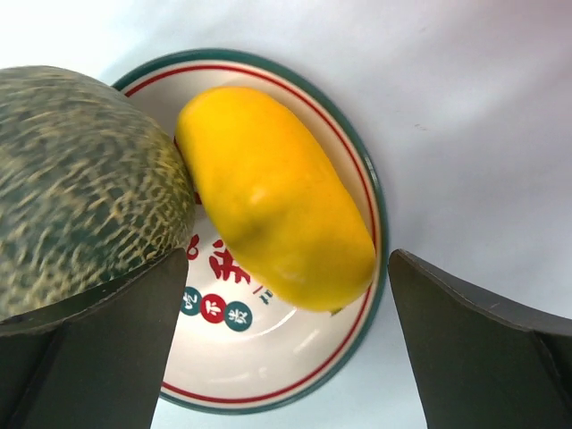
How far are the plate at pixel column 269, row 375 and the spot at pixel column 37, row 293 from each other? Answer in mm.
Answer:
125 mm
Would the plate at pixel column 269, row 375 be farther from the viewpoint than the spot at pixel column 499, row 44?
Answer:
yes
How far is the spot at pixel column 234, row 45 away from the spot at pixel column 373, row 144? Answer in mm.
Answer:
94 mm
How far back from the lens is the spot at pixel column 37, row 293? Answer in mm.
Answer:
104 mm
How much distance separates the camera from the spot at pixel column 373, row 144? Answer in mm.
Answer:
176 mm
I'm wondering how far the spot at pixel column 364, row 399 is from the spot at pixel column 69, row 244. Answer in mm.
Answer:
164 mm
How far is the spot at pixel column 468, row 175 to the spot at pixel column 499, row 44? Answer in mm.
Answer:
61 mm
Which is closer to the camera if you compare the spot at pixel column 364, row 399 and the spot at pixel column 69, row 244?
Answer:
the spot at pixel column 69, row 244
